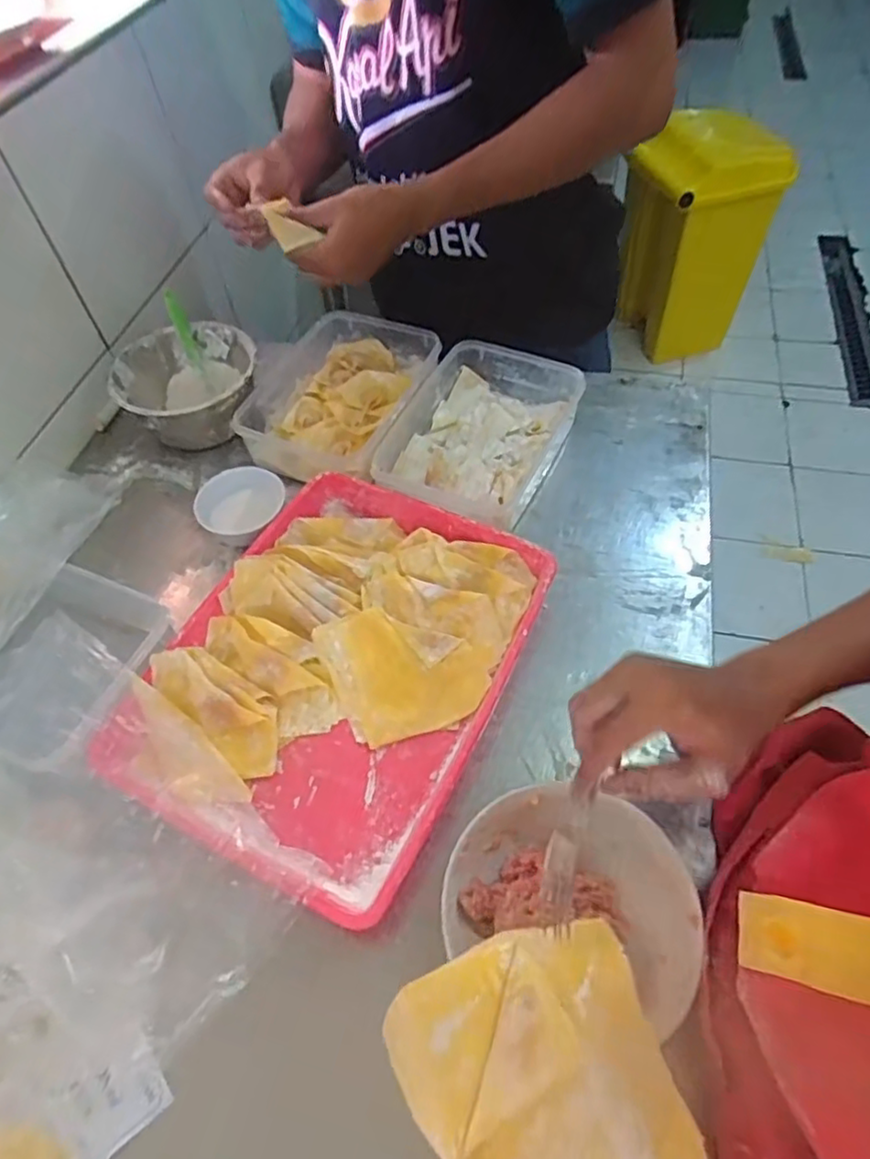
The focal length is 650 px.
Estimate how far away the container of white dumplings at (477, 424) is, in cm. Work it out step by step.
Opposite edges: (509, 349), (448, 511)
Actual size: about 19.3 cm
Size in pixels = sqrt((509 - 448)^2 + (511 - 349)^2) = 173 px
Distance = focal length * actual size / size in pixels = 650 * 19.3 / 173 = 72.5 cm
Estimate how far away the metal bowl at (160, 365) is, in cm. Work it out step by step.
Opposite edges: (107, 386), (253, 385)
Actual size: about 17.8 cm
Size in pixels = sqrt((253 - 107)^2 + (386 - 385)^2) = 146 px
Distance = focal length * actual size / size in pixels = 650 * 17.8 / 146 = 79.2 cm
